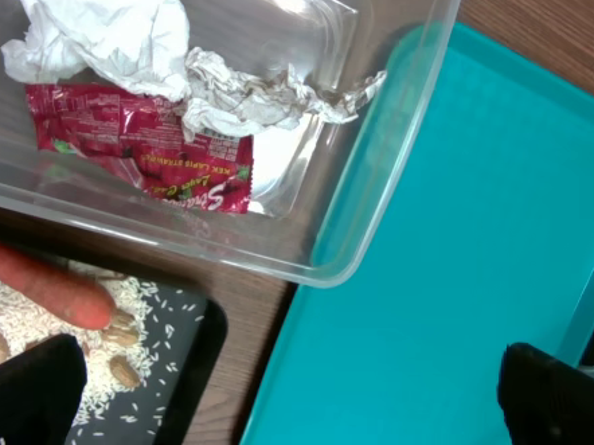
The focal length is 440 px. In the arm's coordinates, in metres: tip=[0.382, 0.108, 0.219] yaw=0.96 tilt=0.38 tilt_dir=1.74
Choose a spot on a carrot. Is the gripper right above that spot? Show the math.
Carrot: pixel (78, 301)
Where the gripper would land: (210, 205)
Offset right in the picture ~ -0.082 m
Offset up in the picture ~ -0.061 m
Picture right, in the arm's axes = (cos(yaw), sin(yaw)) = (cos(0.96), sin(0.96)) = (0.574, 0.819)
Picture up, in the arm's axes = (-sin(yaw), cos(yaw)) = (-0.819, 0.574)
Move = offset right * picture right + offset up * picture up = -0.082 * (0.574, 0.819) + (-0.061) * (-0.819, 0.574) = (0.003, -0.102) m
Target = tip + move = (0.382, 0.108) + (0.003, -0.102) = (0.385, 0.006) m
Distance to move = sqrt(0.003**2 + (-0.102)**2) = 0.102 m
Lined up (within 0.02 m)? 0.102 >= 0.02, so no
